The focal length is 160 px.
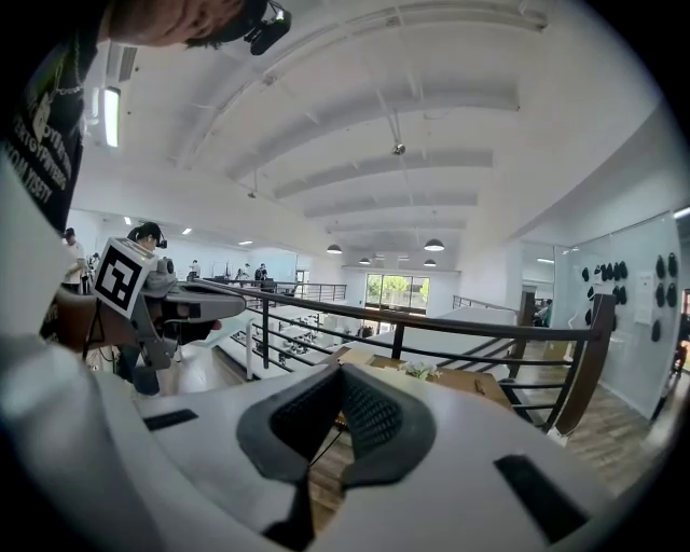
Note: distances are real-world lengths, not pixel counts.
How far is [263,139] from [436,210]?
463.6cm

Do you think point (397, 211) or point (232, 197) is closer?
point (232, 197)

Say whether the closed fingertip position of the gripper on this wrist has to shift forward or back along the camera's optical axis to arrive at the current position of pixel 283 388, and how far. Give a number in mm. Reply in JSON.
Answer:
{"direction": "back", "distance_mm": 36}

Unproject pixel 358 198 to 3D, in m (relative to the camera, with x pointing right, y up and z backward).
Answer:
(0.425, 2.460, -4.522)

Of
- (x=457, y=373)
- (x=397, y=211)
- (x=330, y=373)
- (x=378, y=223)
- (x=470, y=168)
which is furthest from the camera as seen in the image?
(x=378, y=223)

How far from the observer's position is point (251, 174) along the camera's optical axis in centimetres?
307.9

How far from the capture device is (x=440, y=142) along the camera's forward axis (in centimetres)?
213.8

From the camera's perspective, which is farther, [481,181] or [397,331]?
[481,181]

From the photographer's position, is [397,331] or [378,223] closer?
[397,331]

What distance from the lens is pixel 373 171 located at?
123.95 inches

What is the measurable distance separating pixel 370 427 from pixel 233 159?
4.367 metres

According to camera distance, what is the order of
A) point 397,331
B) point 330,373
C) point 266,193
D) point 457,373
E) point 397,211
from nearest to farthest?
point 330,373 < point 457,373 < point 397,331 < point 266,193 < point 397,211

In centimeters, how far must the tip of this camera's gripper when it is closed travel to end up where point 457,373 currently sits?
103.2

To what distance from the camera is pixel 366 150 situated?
8.800ft

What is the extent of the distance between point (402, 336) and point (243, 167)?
4.431 metres

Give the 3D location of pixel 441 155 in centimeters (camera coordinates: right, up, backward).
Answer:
(192.9, 250.1, -247.5)

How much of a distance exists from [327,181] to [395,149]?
237.2 cm

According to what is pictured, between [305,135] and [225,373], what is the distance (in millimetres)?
3723

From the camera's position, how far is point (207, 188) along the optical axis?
2.848m

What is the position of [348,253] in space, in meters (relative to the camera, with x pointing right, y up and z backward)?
(0.193, 1.167, -6.763)

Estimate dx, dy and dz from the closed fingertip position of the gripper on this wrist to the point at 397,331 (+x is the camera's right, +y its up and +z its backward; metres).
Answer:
(0.363, -0.281, -0.935)

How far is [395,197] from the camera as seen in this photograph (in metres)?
4.284

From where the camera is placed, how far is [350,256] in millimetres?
6777

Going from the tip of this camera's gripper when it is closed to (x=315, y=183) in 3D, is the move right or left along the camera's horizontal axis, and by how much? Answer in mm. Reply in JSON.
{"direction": "left", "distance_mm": 727}

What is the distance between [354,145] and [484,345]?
4015mm

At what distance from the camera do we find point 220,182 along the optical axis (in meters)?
3.053

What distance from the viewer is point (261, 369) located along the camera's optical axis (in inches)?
65.28
